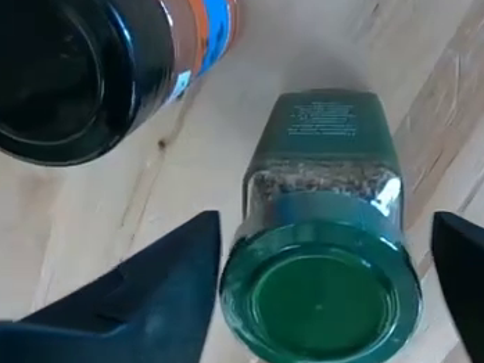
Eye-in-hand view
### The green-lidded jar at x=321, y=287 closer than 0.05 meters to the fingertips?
Yep

